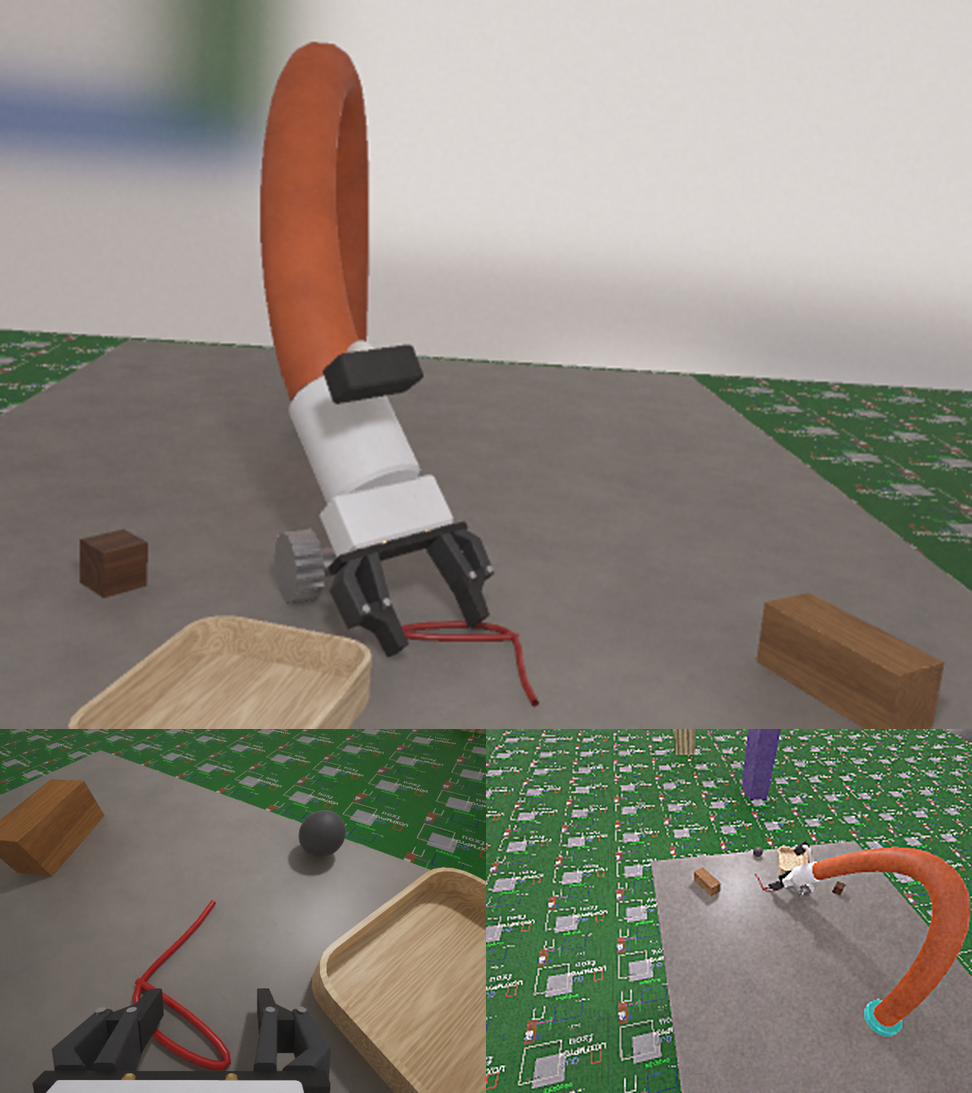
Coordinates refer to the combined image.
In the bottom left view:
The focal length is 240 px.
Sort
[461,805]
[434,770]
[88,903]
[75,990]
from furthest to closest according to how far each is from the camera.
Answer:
[434,770] > [461,805] > [88,903] > [75,990]

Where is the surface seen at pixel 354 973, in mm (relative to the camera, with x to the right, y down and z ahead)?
(73, 41, 156)

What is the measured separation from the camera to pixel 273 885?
0.679 feet

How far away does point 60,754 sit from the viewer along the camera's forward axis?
2080 mm

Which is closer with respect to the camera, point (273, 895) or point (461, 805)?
point (273, 895)

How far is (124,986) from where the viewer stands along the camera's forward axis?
0.163 meters

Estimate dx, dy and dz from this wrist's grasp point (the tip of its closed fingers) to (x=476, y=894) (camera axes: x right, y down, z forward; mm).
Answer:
(186, -67, 26)

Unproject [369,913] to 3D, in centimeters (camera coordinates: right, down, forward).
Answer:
(9.8, 0.2, 18.5)

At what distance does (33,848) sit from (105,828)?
78 mm

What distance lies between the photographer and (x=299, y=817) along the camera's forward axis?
4.447 feet

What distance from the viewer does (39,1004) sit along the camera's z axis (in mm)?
159

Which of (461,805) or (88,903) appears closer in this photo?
(88,903)

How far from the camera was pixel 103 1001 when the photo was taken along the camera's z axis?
0.517 feet

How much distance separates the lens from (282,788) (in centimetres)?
154.8

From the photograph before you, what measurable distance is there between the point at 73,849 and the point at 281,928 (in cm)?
23.0

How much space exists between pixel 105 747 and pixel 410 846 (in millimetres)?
2508

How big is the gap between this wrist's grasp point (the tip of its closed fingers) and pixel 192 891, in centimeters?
10.0

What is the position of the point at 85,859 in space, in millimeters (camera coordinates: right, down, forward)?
(-160, -53, 242)

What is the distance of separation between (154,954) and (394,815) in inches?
61.43

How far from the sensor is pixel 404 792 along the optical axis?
1.443m

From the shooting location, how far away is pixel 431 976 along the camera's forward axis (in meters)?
0.152

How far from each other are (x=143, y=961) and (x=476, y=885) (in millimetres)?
242

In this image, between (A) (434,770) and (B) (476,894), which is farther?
(A) (434,770)

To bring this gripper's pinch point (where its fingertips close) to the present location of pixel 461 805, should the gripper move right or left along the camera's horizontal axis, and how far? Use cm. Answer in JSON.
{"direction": "right", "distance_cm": 124.4}

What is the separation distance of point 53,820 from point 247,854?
18.6 cm

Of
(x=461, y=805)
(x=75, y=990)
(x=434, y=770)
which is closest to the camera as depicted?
(x=75, y=990)
